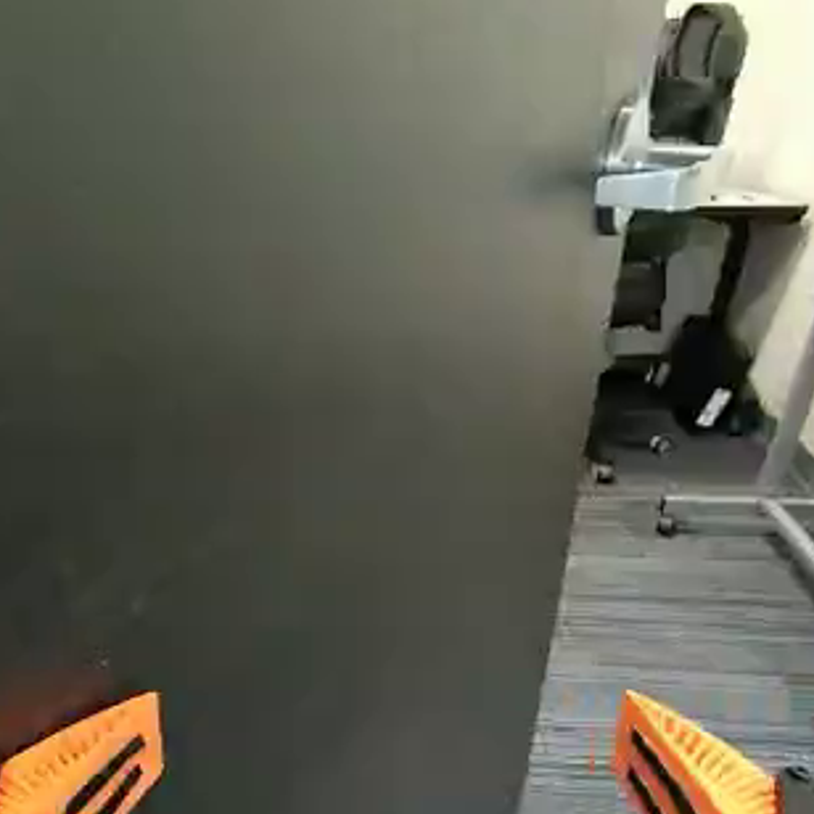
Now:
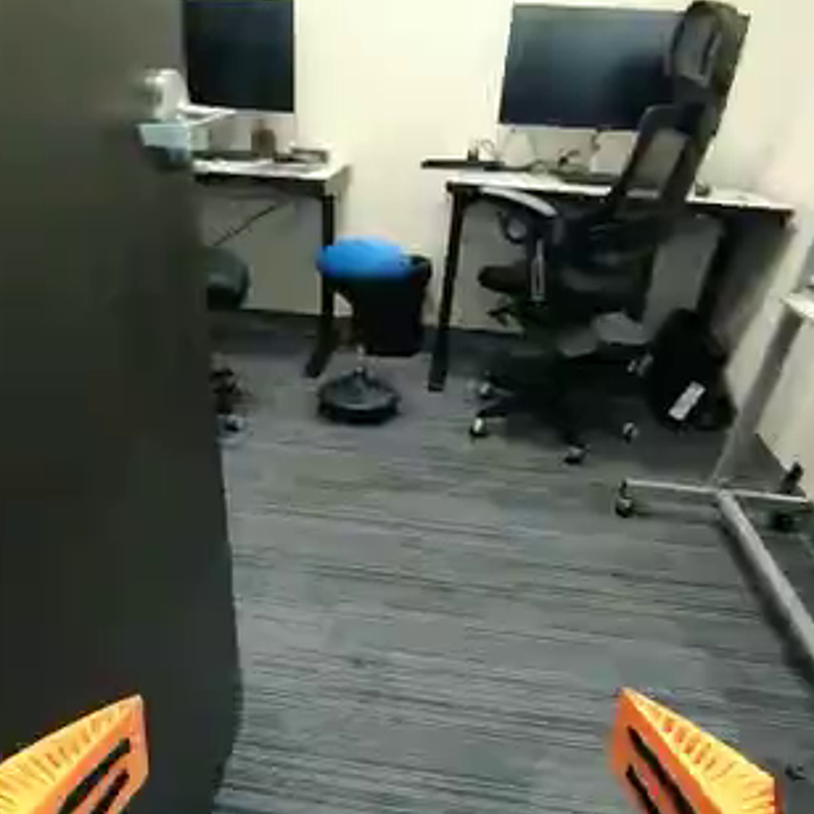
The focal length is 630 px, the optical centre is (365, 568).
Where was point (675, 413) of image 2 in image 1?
[702, 421]
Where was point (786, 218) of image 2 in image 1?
[800, 214]
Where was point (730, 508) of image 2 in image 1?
[782, 518]
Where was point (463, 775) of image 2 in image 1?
out of view
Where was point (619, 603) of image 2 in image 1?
[676, 631]
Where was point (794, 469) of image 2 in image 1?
out of view
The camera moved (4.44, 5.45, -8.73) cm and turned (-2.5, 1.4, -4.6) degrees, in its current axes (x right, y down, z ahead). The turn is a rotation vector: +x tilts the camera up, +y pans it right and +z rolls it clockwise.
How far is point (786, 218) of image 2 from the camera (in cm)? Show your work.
In image 1: (800, 214)
Lens distortion: small
Without the rotation = (800, 214) rotated by (2.5, -1.4, 4.6) degrees = (816, 220)
Shift in x = 816 - 786 = 30 px
Pixels from centre = 816 - 365 = 451 px
Depth = (focal length · move right - pixels from centre · move ahead) / shift = (630 · 4.44 - 451 · (-8.73)) / 30 = (2797.2 - (-3937.23)) / 30 = 6734.43 / 30 = 224.5 cm
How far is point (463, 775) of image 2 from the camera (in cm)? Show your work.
In image 1: out of view, so can't triangulate
Estimated depth ≈ 121.0 cm
